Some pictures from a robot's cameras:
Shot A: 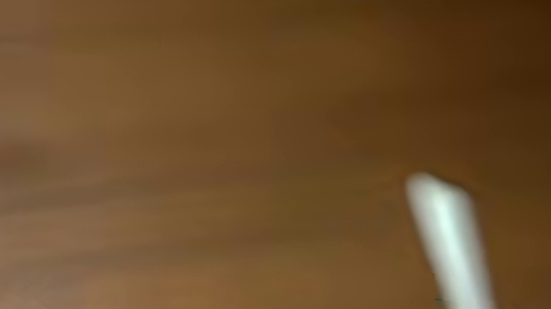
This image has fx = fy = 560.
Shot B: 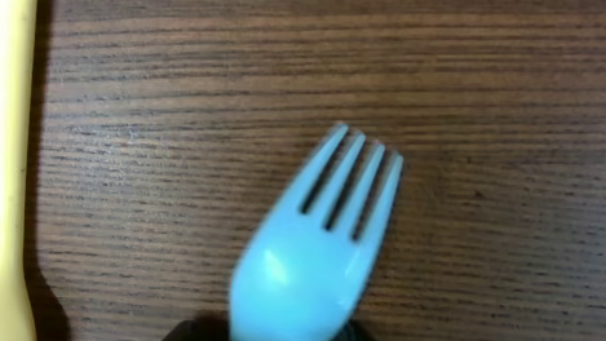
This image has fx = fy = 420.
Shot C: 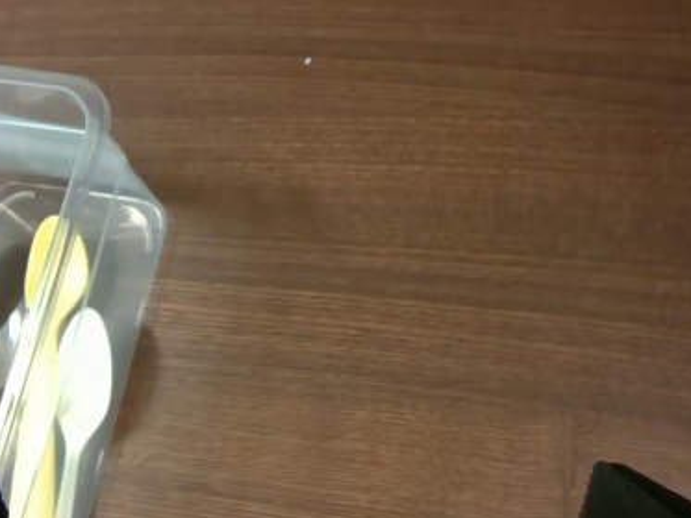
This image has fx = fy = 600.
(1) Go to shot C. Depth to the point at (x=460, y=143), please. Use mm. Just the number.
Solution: 308
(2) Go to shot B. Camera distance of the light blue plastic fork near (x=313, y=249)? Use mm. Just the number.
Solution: 93
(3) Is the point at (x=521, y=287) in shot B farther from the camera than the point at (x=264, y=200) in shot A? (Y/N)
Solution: N
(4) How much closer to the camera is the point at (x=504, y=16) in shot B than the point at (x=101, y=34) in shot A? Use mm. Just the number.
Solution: 301
